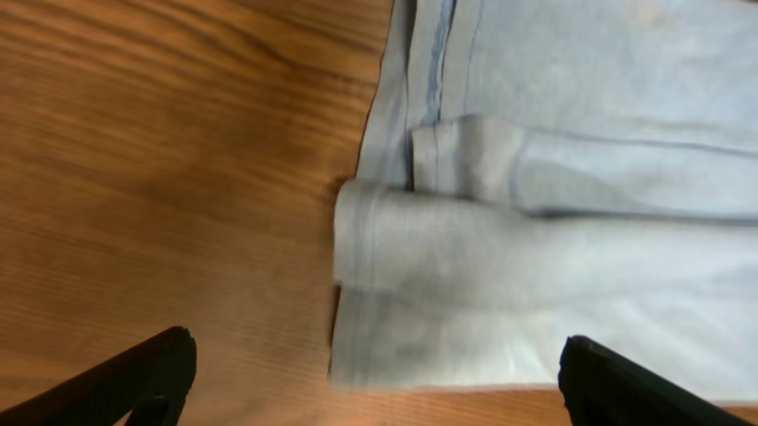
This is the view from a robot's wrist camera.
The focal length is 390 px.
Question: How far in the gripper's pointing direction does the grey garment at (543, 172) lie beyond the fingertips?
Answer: 7.8 centimeters

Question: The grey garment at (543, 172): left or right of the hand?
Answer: right

